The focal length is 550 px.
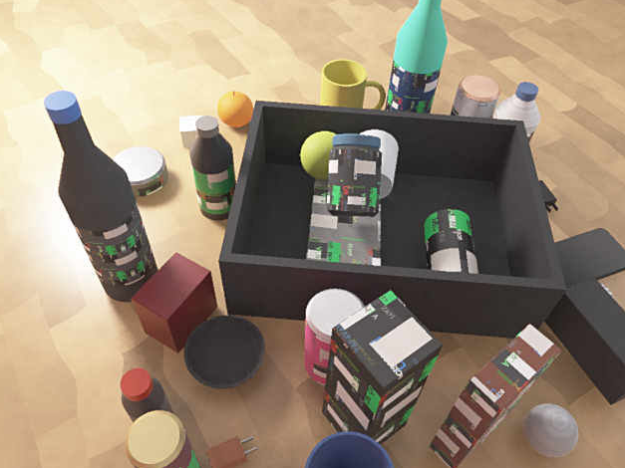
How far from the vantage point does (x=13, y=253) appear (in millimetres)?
775

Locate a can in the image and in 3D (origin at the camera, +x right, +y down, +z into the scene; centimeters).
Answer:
(144, 169), at (-25.8, -9.9, 83.9)

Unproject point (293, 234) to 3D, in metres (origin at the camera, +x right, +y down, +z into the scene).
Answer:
(-0.028, 0.001, 0.809)

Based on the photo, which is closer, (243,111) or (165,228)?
(165,228)

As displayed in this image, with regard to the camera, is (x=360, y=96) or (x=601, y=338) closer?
(x=601, y=338)

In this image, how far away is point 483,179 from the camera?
0.892 metres

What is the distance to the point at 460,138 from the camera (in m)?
0.830

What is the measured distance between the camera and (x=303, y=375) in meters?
0.673

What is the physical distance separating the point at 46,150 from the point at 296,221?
44.2 centimetres

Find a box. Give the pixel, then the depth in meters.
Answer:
(377, 368), 0.464 meters

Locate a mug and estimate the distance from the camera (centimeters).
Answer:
(347, 93), 89.4 centimeters

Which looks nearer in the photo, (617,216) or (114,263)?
(114,263)

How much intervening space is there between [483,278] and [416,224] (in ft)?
0.708

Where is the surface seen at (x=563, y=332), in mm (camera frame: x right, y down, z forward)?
(323, 126, 701)

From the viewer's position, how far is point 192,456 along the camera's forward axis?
53.5 centimetres

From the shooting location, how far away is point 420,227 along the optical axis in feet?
2.710

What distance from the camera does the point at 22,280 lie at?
0.747 meters

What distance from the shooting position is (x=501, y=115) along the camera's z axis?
831 millimetres

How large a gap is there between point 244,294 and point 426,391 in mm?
253

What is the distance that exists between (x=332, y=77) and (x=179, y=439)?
2.185 feet
